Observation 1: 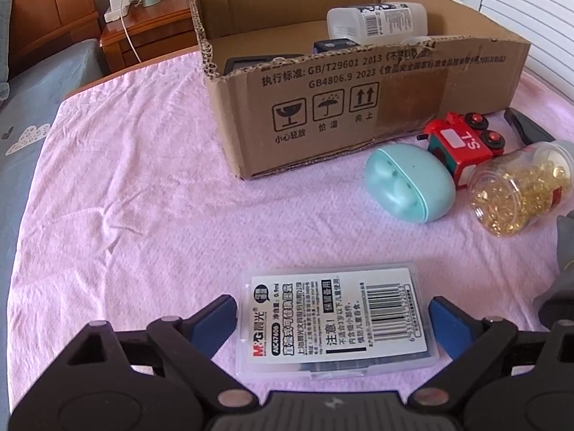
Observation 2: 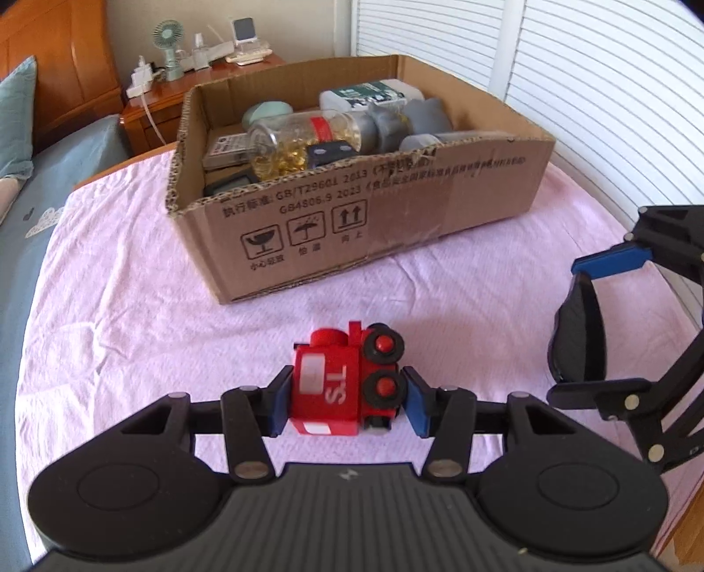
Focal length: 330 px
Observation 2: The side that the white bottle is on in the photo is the left.
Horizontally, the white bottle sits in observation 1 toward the right.
